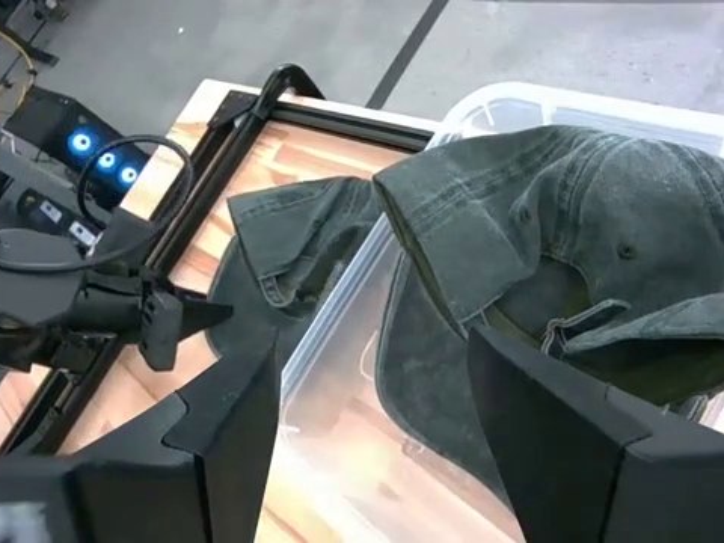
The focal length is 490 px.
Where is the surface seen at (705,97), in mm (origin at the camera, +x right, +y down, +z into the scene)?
(811, -413, 1193)

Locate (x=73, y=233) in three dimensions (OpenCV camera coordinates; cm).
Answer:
(-113.5, -15.1, 186.4)

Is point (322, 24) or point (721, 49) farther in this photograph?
point (322, 24)

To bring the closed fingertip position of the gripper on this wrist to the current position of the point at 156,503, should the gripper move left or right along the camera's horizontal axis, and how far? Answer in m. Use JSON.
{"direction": "left", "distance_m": 0.026}

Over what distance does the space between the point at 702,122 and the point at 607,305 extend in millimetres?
91

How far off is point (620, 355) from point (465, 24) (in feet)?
5.605

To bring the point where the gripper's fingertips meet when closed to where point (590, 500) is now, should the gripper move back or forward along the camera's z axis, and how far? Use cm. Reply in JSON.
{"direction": "back", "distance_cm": 4.3}

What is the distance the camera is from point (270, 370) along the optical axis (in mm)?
91

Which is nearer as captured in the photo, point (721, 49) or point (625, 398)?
point (625, 398)

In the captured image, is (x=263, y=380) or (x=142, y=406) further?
(x=142, y=406)

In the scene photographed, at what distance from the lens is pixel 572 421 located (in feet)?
0.227

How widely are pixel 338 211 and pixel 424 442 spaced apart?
0.835 feet

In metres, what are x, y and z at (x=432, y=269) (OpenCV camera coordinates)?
(0.036, -0.001, 0.260)

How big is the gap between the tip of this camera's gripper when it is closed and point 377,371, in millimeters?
196

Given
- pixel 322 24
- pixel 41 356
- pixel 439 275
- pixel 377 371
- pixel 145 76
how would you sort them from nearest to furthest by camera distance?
1. pixel 439 275
2. pixel 377 371
3. pixel 41 356
4. pixel 322 24
5. pixel 145 76

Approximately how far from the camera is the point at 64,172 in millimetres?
1948

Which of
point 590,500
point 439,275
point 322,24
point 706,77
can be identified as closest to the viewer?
point 590,500

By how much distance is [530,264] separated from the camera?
0.273 meters

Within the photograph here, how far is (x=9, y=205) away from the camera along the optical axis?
2171 millimetres

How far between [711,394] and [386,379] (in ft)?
0.530

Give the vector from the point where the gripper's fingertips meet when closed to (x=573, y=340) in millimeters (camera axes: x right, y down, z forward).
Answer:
(99, 15, 138)

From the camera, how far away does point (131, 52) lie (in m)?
3.065

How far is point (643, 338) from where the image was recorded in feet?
0.708

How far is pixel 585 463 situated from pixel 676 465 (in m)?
0.015

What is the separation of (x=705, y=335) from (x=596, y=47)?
4.866 feet

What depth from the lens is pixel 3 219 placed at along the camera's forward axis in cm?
216.3

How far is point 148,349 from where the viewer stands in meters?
0.378
